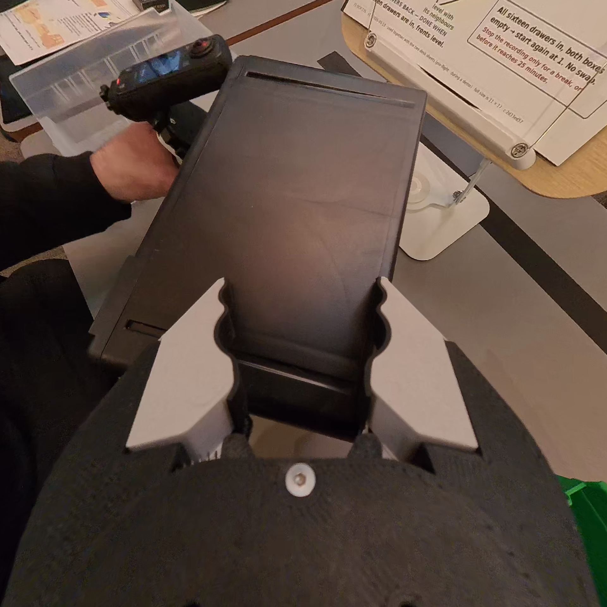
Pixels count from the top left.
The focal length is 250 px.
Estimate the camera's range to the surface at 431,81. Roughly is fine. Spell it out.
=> ten inches
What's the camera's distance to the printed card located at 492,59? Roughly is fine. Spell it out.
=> nine inches
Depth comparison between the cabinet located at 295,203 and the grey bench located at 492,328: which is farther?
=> the grey bench
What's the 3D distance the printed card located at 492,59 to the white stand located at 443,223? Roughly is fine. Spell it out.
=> eight inches
